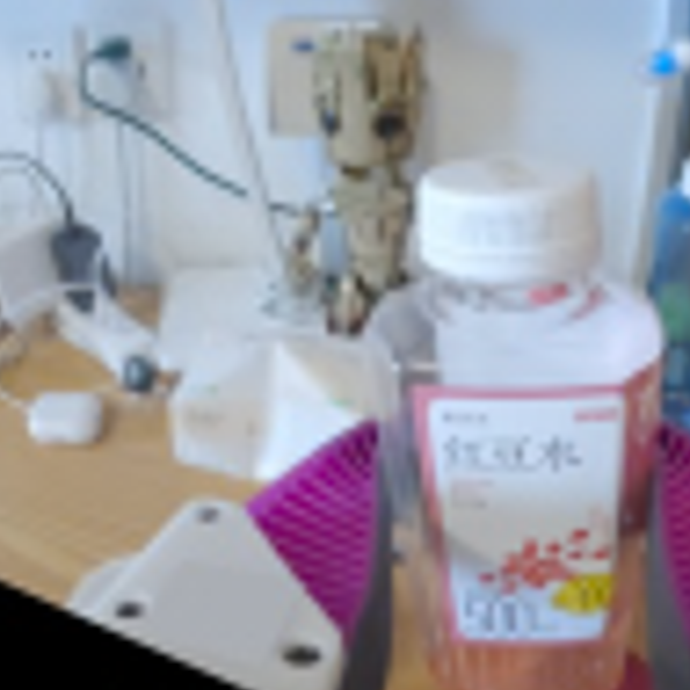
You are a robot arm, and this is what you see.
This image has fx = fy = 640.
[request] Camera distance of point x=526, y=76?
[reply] 443 millimetres
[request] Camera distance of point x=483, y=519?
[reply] 122 millimetres
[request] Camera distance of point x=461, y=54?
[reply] 440 millimetres
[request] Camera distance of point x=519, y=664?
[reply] 143 millimetres
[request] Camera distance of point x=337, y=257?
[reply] 501 millimetres
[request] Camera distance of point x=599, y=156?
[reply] 474 millimetres
